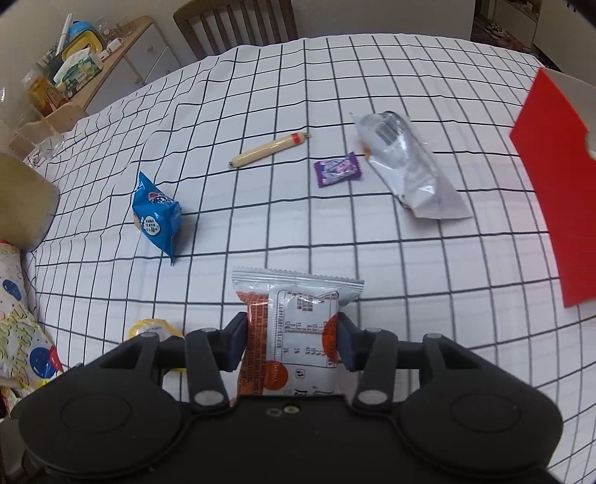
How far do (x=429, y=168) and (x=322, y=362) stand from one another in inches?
6.82

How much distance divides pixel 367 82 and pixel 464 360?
0.350 meters

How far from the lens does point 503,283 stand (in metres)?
0.189

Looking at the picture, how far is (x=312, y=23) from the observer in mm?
813

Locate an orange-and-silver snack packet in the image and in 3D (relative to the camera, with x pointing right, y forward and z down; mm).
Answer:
(294, 327), at (1, 131, 36)

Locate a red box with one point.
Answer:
(559, 179)

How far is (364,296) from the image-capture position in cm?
21.5

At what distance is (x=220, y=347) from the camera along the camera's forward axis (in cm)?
9.6

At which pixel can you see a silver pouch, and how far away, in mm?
[410, 167], 225 mm

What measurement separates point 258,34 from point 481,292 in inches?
43.54

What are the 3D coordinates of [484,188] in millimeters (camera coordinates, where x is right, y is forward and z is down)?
(190, 222, -65)

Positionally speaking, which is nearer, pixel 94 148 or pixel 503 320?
pixel 503 320

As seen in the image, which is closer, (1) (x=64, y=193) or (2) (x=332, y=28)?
(1) (x=64, y=193)

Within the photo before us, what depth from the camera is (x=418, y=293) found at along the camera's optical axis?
0.676 ft

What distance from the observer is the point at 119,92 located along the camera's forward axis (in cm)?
58.9

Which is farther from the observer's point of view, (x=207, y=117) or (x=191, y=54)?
(x=191, y=54)

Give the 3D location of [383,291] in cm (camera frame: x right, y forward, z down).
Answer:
(7.2, 21.3, 3.0)

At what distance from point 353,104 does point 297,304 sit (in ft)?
0.873

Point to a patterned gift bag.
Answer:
[19,334]

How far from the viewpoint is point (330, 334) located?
12.9 cm

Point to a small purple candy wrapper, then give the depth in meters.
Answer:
[339,169], 0.251 meters

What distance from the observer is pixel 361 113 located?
284 millimetres

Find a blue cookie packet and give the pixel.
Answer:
(156, 215)
